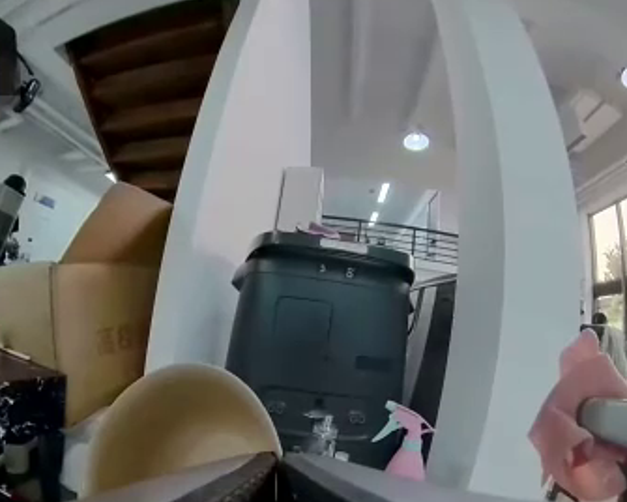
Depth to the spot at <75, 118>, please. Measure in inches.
Its depth is about 83.5 in.

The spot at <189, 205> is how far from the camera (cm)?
Depth: 83.9 cm.

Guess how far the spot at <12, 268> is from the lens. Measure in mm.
Roughly 558 mm from the viewpoint.

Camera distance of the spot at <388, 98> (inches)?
Maybe 163.5 in.

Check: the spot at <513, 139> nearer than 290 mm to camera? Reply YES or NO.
NO

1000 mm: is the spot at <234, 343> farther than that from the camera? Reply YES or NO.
NO

